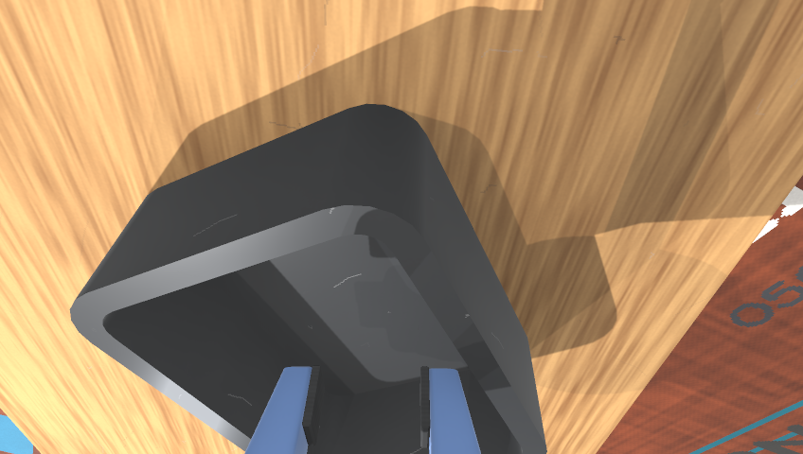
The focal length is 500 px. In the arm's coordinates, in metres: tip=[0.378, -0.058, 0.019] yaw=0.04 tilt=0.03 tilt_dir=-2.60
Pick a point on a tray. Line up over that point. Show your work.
Tray: at (317, 290)
Spot straight below the gripper: (381, 281)
Gap right in the image ~ -0.020 m
Gap up in the image ~ -0.004 m
Image right, in the arm's axes = (cos(yaw), sin(yaw)) = (cos(0.04), sin(0.04)) = (0.999, 0.040)
Image up, in the arm's axes = (-sin(yaw), cos(yaw)) = (-0.040, 0.999)
Move = gap right * image right + gap up * image up = -0.020 * (0.999, 0.040) + (-0.004) * (-0.040, 0.999) = (-0.020, -0.005) m
New position = tip + move = (0.378, -0.058) + (-0.020, -0.005) = (0.358, -0.063) m
Length of the move = sqrt((-0.020)**2 + (-0.005)**2) = 0.021 m
Lined up already (within 0.02 m)? 0.021 >= 0.02, so no
